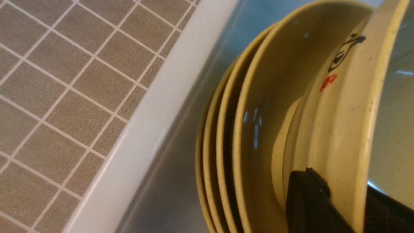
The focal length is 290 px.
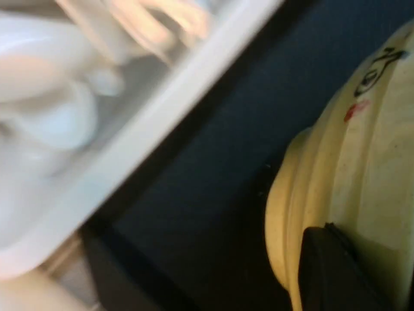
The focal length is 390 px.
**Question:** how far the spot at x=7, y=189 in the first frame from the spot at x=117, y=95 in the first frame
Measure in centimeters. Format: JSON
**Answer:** {"value_cm": 12.7}

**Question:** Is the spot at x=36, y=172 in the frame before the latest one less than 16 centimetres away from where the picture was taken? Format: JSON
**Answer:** {"value": false}

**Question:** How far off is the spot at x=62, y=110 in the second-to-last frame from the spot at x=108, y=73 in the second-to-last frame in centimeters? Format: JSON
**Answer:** {"value_cm": 5.9}

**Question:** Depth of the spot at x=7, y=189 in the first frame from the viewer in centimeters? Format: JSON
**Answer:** {"value_cm": 25.4}

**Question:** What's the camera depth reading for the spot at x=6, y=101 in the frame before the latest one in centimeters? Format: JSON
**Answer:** {"value_cm": 27.1}

